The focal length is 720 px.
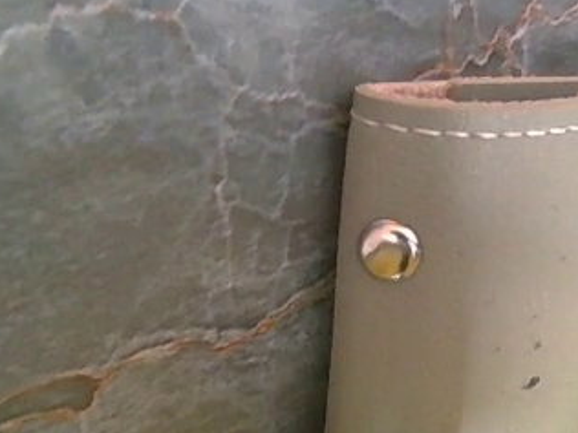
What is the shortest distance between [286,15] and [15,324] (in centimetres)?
3.8

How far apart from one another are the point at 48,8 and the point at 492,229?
47 millimetres

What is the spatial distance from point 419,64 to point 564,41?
0.025 meters

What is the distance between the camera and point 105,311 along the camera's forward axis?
72 millimetres

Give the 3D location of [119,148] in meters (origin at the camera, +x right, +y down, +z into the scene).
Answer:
(-0.015, -0.006, 0.067)

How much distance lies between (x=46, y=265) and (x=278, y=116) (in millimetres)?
26

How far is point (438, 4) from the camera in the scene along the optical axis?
0.260 feet

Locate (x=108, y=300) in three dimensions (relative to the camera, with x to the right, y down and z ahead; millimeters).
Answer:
(-17, 8, 72)

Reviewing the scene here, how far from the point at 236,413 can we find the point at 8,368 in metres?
0.027

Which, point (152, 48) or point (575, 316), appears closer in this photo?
point (152, 48)

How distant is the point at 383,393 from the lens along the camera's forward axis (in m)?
0.082

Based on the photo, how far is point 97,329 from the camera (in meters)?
0.072

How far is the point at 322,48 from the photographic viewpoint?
74mm

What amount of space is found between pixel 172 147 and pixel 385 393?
37mm

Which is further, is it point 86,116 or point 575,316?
point 575,316

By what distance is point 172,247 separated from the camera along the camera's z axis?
0.241ft

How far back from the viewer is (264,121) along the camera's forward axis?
7.3cm

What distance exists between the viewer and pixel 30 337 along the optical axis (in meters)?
0.069

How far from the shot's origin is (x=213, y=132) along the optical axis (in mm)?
71

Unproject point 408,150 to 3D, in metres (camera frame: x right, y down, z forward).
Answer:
(0.012, -0.007, 0.072)
